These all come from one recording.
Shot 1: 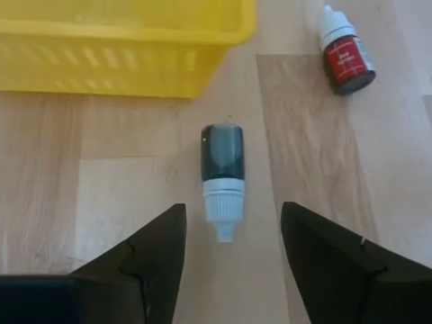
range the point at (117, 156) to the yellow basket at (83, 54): 1.9 inches.
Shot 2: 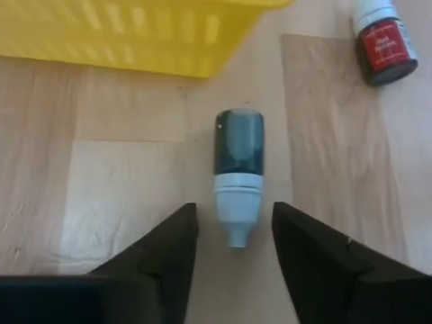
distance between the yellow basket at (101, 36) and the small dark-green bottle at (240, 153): 2.4 inches.
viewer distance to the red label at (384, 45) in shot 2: 4.9 inches.
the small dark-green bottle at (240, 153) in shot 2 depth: 4.1 inches.
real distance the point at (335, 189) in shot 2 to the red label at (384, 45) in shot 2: 2.6 inches.
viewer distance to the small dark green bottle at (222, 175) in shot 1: 4.7 inches.
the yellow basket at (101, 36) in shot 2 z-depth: 3.7 inches.
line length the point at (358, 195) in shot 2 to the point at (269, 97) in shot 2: 2.2 inches.
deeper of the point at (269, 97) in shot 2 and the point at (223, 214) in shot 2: The point at (269, 97) in shot 2.
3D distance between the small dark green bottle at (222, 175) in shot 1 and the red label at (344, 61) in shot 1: 3.3 inches.
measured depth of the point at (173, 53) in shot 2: 4.1 inches.
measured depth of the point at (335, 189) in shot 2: 4.8 inches.
